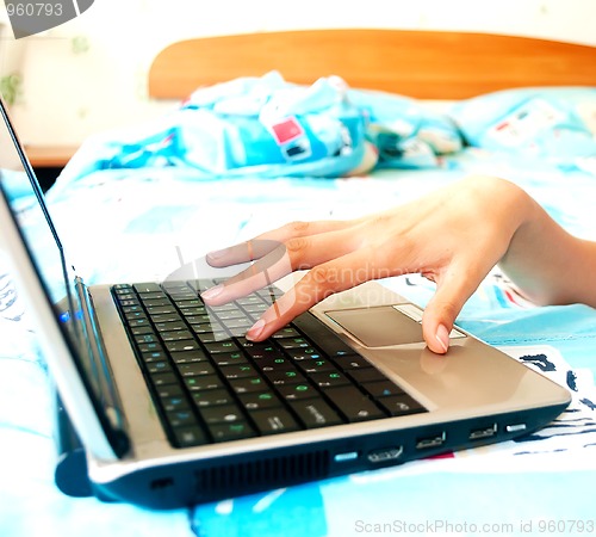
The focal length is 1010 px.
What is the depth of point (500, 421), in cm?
58.3
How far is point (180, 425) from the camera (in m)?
0.536
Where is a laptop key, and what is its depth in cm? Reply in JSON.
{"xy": [354, 403], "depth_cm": 56.7}
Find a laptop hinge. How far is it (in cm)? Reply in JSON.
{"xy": [101, 371], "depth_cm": 59.0}
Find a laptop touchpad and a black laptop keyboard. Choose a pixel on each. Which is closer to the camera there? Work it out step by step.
Laptop touchpad: at (378, 326), depth ≈ 72.0 cm
Black laptop keyboard: at (246, 369), depth ≈ 61.2 cm
Comparison: 61.2 < 72.0
Answer: black laptop keyboard
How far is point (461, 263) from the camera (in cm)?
72.8
